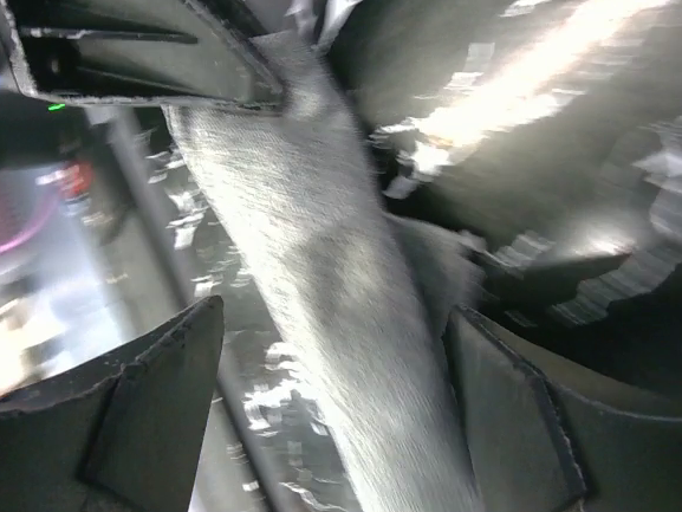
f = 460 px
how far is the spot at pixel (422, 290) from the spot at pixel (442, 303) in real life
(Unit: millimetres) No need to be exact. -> 8
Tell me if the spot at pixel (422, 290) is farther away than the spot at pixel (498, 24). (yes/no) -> Yes.
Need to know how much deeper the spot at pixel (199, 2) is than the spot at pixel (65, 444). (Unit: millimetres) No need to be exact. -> 67
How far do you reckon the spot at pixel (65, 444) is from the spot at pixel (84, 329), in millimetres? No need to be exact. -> 542
